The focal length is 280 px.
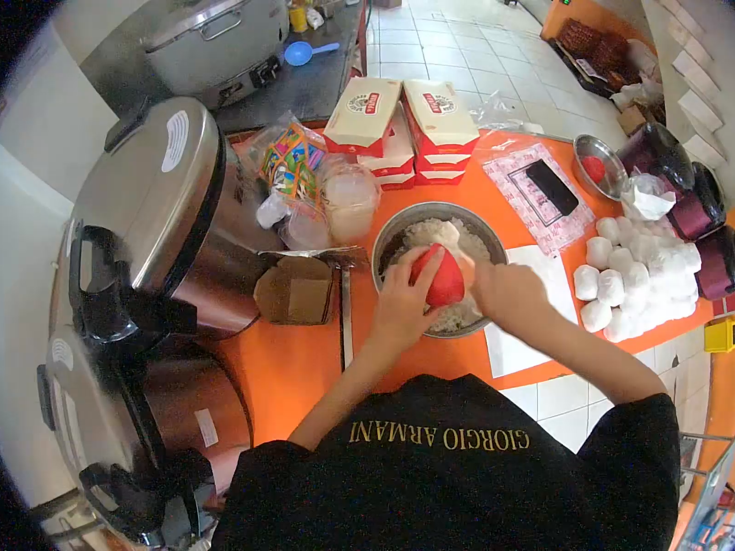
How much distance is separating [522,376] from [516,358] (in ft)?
0.15

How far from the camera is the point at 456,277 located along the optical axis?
0.36m

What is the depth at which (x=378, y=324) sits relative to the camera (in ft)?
1.18

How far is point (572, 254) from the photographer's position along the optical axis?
56.0 centimetres

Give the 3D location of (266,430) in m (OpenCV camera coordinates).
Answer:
(-0.284, 0.420, 0.650)

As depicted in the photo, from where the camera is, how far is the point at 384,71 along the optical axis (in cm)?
202.9

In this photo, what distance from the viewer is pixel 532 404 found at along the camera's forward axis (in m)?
1.25

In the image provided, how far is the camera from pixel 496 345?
0.54 meters

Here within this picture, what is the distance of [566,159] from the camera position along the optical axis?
641 mm

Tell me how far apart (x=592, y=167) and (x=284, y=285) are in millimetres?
923

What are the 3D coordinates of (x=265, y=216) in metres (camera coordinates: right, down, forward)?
(-0.174, -0.100, 0.449)

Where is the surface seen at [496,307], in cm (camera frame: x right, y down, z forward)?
(14.5, 3.6, 29.4)

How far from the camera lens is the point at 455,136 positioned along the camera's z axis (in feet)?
1.47

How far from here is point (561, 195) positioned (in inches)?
24.29
